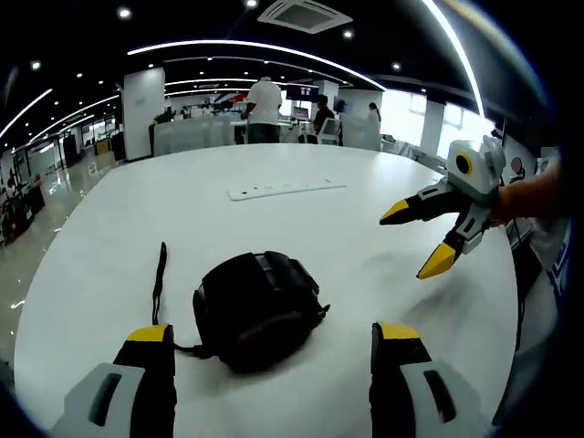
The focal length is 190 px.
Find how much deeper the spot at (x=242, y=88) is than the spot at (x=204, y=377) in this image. 5007 mm.
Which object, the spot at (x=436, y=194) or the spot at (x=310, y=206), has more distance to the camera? The spot at (x=310, y=206).
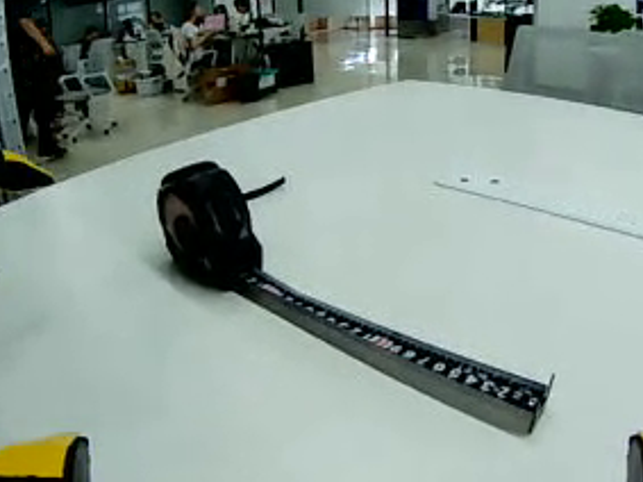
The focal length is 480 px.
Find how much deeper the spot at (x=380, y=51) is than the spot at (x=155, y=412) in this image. 4683 mm.
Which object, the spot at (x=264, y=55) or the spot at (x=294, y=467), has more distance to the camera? The spot at (x=264, y=55).
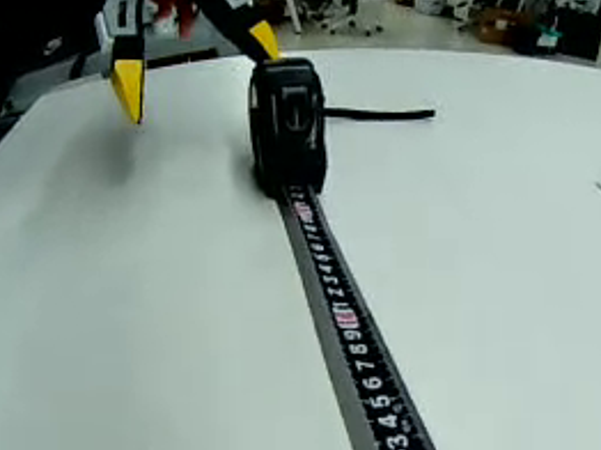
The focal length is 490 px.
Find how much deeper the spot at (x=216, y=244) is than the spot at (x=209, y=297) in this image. 40 mm.
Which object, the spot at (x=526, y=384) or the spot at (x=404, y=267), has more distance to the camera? The spot at (x=404, y=267).
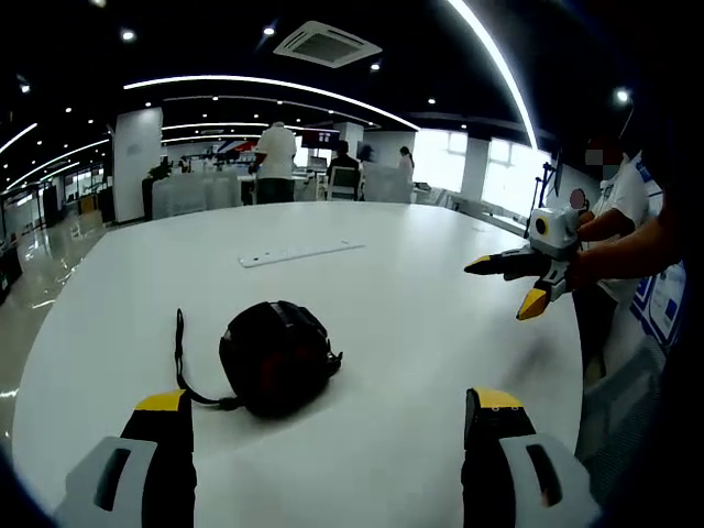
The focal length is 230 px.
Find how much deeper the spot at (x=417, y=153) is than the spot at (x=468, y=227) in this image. 4632 mm.
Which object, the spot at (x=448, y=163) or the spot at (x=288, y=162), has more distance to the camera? The spot at (x=448, y=163).
